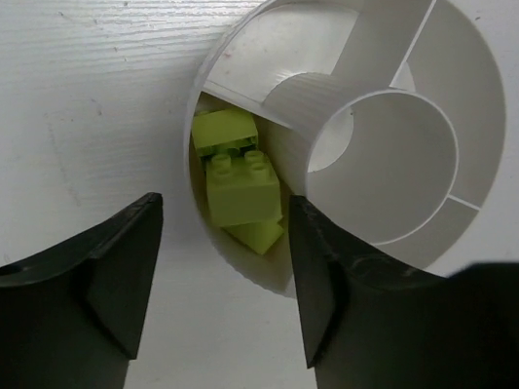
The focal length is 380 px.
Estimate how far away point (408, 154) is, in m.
0.169
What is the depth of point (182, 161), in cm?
25.4
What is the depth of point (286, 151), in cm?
15.9
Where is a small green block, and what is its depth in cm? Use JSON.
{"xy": [259, 237], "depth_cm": 18.3}
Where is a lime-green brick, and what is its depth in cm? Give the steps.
Position in the image: (241, 184)
Edge pixels: (206, 192), (279, 184)
Span in the image = √((279 - 206)² + (192 - 184)²) = 73 px
Real span ≈ 3.1 cm
Depth = focal length · real span / span in the image = 380 · 3.1 / 73 = 16.1 cm
